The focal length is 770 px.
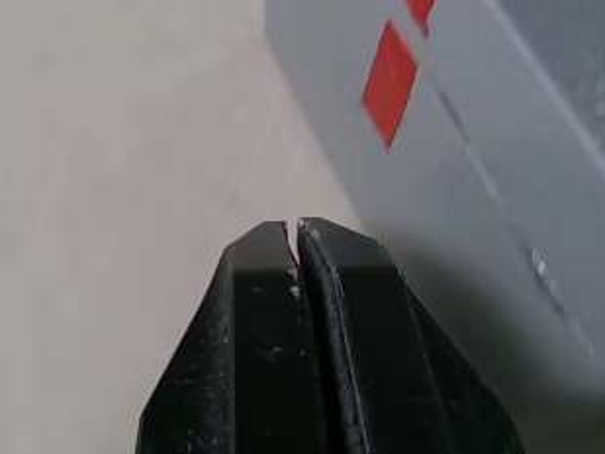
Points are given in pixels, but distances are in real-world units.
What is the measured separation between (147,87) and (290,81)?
0.074 feet

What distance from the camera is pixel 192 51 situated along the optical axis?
0.405 feet

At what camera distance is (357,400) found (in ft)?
0.21

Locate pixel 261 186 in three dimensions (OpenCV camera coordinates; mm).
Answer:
(-6, -6, 115)

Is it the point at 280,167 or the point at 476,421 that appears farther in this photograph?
the point at 280,167

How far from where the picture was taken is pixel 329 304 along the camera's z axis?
0.08 metres

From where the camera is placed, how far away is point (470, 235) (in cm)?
7.8

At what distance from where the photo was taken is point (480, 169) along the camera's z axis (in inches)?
2.89

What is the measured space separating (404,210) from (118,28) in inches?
2.42

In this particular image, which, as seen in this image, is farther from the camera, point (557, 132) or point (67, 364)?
point (67, 364)

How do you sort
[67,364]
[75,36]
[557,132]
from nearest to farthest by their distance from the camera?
[557,132] < [67,364] < [75,36]

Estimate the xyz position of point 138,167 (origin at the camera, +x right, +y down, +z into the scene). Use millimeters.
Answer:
(-25, -9, 114)

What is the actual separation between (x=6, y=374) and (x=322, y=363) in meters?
0.05

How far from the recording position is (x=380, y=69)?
8.5cm

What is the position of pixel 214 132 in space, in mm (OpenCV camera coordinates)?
(-14, -15, 118)

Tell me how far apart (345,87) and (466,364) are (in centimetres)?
3.9

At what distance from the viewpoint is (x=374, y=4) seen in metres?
0.08

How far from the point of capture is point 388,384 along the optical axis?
67 mm

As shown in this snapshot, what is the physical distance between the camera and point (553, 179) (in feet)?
0.21

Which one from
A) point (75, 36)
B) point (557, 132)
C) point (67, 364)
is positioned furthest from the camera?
point (75, 36)

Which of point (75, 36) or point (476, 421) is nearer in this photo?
point (476, 421)
